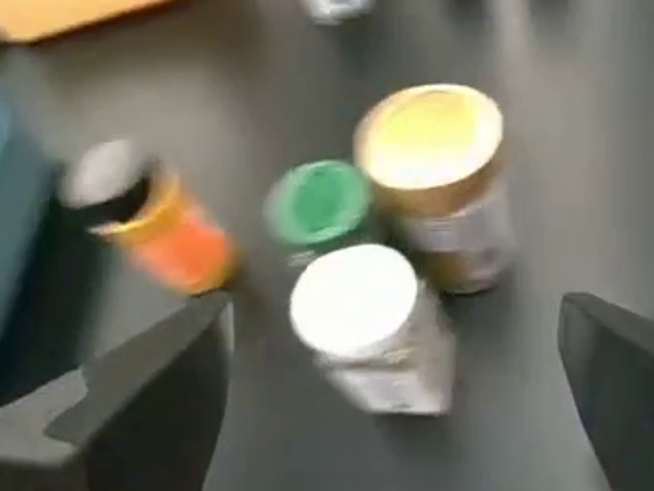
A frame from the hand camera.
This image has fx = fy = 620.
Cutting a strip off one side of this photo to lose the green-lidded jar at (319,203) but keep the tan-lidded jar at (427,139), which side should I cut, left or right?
left
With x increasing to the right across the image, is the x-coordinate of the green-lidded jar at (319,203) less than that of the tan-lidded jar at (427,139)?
yes
